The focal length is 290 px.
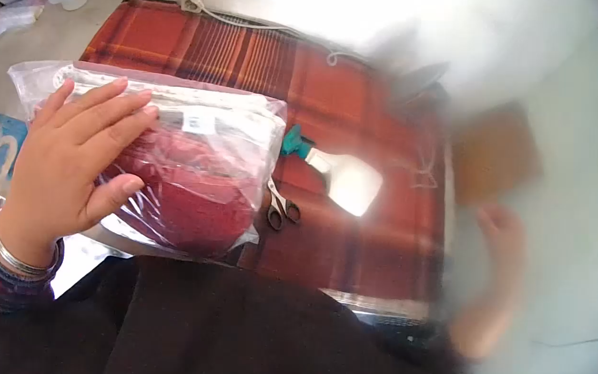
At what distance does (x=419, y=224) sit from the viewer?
2.194 ft

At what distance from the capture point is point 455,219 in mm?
752

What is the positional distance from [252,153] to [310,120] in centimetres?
46.6

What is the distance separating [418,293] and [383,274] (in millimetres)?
118

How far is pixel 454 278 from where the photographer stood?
2.250 ft

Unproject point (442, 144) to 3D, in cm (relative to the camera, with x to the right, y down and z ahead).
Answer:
(42.3, -11.6, 77.1)

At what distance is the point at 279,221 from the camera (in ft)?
1.844

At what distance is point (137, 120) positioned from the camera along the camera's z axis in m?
0.187

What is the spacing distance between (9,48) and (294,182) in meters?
0.903

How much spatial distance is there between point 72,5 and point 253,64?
0.591 metres

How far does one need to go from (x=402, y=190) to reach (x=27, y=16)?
3.862 ft

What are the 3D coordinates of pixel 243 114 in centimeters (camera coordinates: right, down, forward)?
(-4.6, -6.2, 24.3)

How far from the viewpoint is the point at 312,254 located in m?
0.566

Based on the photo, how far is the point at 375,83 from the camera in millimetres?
756

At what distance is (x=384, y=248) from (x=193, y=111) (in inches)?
20.31

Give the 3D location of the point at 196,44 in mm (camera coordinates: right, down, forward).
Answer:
(-236, -357, 633)

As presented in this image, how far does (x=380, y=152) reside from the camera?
69.0 cm

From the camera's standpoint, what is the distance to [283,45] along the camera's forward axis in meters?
0.719
